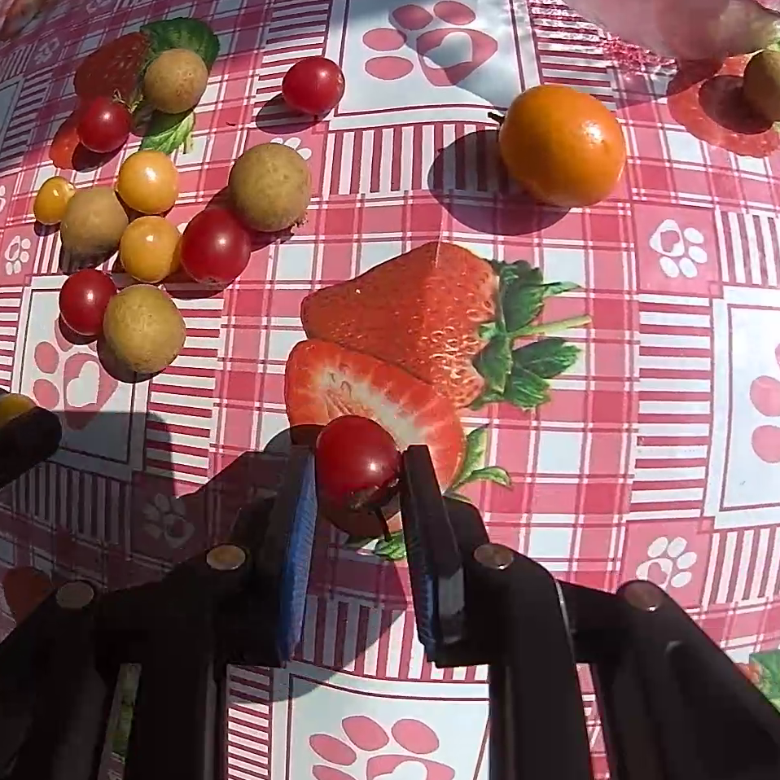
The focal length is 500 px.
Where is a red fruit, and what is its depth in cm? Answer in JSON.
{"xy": [329, 381], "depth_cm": 14.5}
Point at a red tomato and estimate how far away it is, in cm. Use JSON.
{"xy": [316, 83], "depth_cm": 14.5}
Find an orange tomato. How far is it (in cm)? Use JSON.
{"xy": [560, 142], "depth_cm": 11.1}
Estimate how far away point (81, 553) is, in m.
0.156
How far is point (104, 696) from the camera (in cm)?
5.0
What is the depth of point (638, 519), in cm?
11.9
